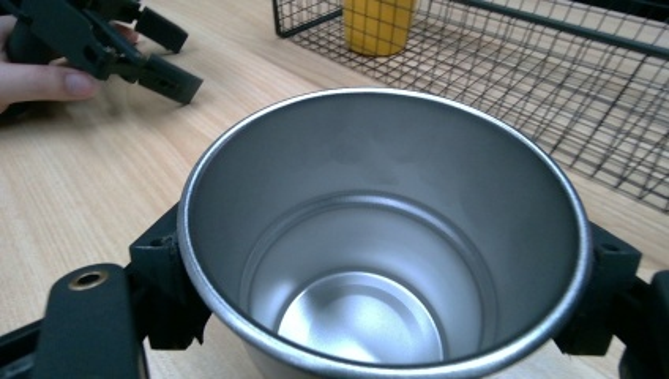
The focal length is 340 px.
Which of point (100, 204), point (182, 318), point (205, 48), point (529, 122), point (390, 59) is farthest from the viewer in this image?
point (205, 48)

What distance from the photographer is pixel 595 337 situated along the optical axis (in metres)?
0.071

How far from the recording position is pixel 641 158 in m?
0.219

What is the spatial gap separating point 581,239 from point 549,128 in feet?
0.697

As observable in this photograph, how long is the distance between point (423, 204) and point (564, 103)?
0.723 feet

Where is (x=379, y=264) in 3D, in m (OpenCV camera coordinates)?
(0.017, 0.028, 0.127)

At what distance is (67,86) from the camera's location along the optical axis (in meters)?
0.230

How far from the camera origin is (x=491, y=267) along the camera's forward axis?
0.092 metres

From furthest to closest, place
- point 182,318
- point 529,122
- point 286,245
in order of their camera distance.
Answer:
point 529,122
point 286,245
point 182,318

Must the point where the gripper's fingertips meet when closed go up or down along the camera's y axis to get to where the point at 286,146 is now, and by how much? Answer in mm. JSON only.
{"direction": "up", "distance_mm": 19}

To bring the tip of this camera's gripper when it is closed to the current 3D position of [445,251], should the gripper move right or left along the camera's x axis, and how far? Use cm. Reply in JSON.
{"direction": "right", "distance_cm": 2.7}

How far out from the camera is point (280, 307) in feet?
0.381

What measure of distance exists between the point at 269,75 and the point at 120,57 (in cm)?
11.6

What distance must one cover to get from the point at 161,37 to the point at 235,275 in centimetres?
30.7

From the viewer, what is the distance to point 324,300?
124mm

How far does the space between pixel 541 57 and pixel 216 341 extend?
35.1 cm

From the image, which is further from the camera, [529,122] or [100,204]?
[529,122]

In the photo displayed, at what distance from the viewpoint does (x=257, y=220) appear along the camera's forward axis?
98 millimetres

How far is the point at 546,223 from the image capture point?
0.251ft

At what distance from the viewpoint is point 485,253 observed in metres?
0.095

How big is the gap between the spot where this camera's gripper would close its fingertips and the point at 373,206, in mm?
8

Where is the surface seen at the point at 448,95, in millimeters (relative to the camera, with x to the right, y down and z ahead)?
(91, -74, 270)

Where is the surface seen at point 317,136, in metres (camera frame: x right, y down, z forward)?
(-0.005, -0.015, 0.100)

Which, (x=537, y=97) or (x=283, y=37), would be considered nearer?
(x=537, y=97)

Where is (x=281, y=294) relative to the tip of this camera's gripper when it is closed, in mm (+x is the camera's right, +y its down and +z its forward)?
(-27, 29, 4)

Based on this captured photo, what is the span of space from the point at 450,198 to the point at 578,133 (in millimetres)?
195

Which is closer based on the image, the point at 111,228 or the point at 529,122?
the point at 111,228
